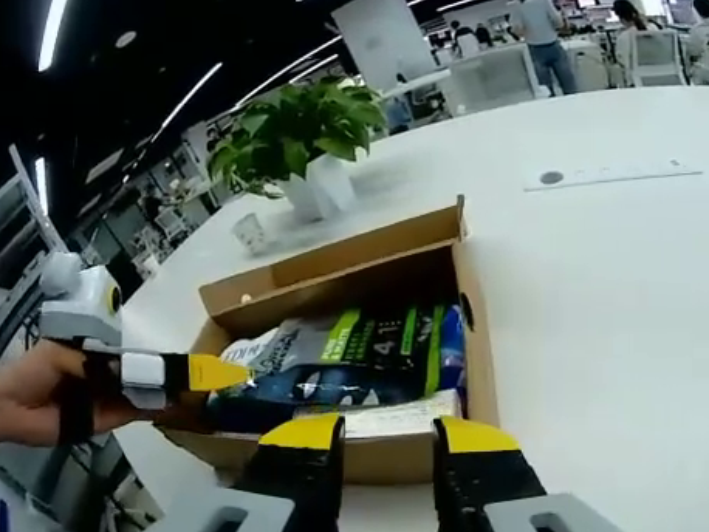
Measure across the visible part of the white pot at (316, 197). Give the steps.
Real size ≈ 13.5 cm
Edges: (294, 206), (347, 174)
Size in the image = √((347 − 294)² + (206 − 174)²) = 62 px
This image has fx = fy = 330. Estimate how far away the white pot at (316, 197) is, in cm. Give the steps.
Depth = focal length × real size / size in the image = 330 × 13.5 / 62 = 71.9 cm
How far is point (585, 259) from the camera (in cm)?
29.0
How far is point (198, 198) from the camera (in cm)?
466.5
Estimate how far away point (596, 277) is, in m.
0.266
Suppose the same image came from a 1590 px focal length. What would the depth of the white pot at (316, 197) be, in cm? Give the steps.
Depth = focal length × real size / size in the image = 1590 × 13.5 / 62 = 346.2 cm
